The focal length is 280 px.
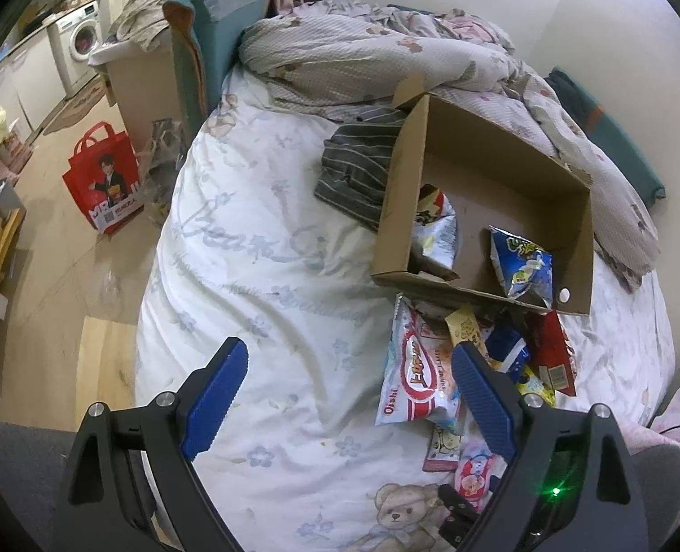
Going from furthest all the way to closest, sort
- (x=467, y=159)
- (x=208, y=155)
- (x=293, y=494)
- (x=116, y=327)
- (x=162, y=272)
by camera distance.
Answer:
(x=116, y=327), (x=208, y=155), (x=467, y=159), (x=162, y=272), (x=293, y=494)

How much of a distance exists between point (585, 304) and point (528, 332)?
0.101 metres

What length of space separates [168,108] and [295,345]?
747mm

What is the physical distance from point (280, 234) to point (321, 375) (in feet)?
0.515

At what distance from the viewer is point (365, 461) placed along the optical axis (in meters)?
0.210

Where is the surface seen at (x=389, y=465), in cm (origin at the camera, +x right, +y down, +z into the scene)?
(4.4, 17.8, 21.2)

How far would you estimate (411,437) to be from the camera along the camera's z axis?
229 mm

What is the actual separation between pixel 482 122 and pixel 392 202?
135 mm

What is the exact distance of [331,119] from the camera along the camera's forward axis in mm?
410

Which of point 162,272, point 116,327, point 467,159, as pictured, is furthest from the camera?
point 116,327

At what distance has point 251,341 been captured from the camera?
243 millimetres

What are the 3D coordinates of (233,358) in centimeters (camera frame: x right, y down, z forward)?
(-4.0, 3.1, 9.5)

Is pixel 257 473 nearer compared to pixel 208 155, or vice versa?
pixel 257 473

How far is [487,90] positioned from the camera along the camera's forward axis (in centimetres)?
45.7

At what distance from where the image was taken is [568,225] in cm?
29.8

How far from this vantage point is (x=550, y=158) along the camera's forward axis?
9.42 inches

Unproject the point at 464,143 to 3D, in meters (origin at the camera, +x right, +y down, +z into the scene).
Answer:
(0.146, -0.157, 0.277)

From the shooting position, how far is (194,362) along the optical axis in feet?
0.729

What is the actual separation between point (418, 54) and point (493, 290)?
397mm

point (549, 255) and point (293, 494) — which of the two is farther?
point (549, 255)

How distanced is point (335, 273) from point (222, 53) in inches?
17.51

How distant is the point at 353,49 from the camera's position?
347 millimetres
